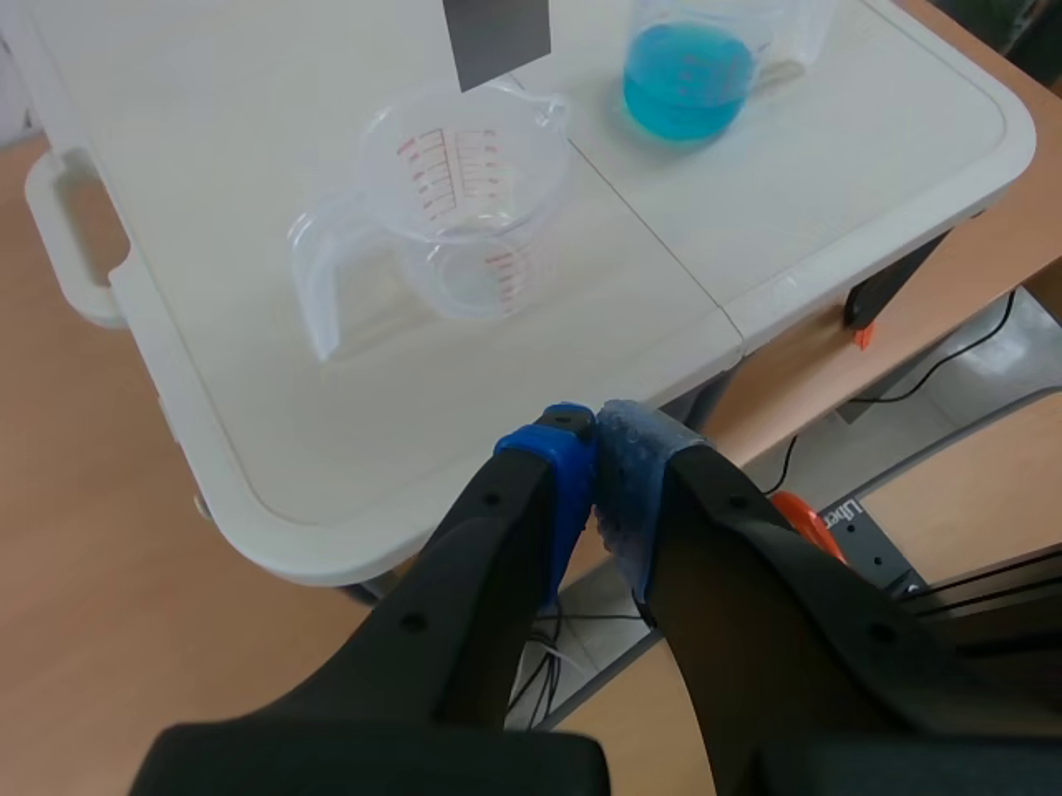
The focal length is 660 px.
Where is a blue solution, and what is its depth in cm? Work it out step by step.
Location: (687, 75)
Opposite edges: (624, 82), (750, 82)
Size in pixels = 750 - 624 = 126 px
Real size ~ 7.2 cm
Depth = focal length * real size / size in pixels = 660 * 7.2 / 126 = 37.7 cm
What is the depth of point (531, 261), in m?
0.344
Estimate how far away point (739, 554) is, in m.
0.084
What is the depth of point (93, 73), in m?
0.415
